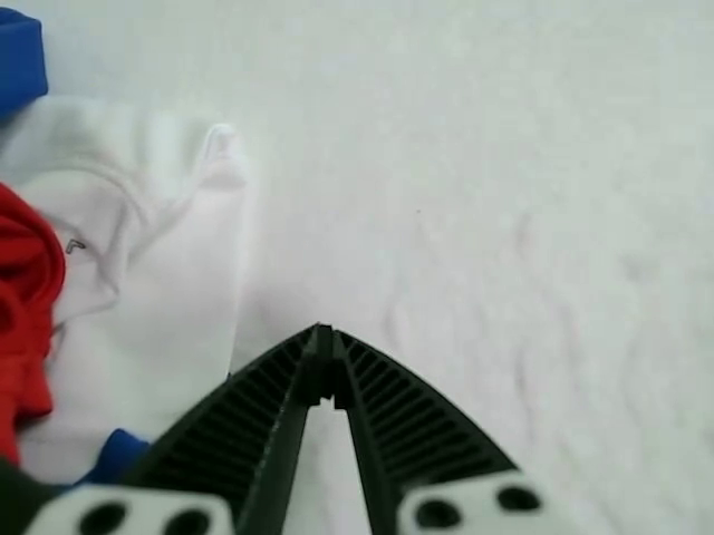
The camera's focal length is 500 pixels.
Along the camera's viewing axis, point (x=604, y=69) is 0.17 metres out.
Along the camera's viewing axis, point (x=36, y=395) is 0.12 metres out.
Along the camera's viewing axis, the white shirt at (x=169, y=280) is 0.15 metres out.
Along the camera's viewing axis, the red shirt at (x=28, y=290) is 0.13 metres out.
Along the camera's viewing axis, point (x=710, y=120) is 0.16 metres out.
